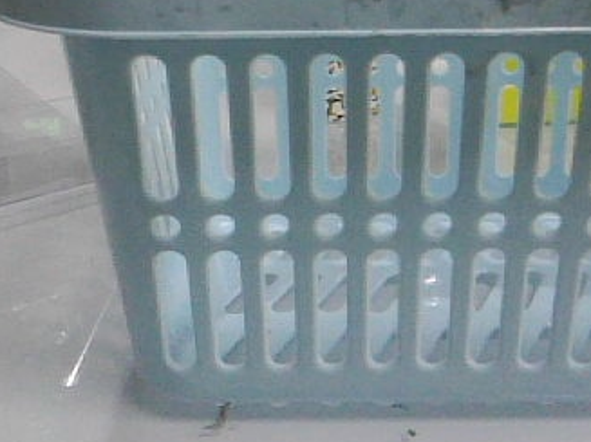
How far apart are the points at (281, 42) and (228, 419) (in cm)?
16.0
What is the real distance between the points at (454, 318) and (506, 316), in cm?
1.9
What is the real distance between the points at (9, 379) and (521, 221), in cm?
22.7
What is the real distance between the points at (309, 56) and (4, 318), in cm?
23.2
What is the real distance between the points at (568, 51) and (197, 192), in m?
0.13
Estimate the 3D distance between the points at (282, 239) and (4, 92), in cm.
48.4
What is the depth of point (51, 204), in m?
0.53
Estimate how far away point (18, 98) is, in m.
0.71
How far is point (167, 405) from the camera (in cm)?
36.2
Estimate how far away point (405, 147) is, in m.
0.30
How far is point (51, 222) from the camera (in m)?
0.51
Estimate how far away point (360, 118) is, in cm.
29.2
